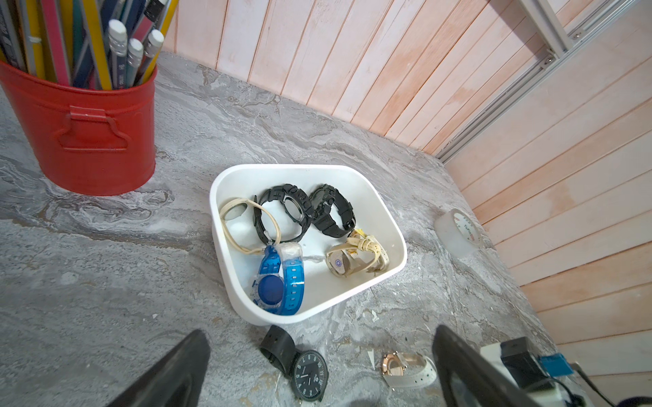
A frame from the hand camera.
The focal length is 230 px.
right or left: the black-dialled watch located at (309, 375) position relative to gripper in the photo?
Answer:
Left
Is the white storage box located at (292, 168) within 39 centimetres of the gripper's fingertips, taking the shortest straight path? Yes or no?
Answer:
Yes
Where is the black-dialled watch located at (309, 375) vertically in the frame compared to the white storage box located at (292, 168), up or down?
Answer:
Down
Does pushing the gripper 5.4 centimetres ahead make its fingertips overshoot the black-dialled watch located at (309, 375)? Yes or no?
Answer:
No
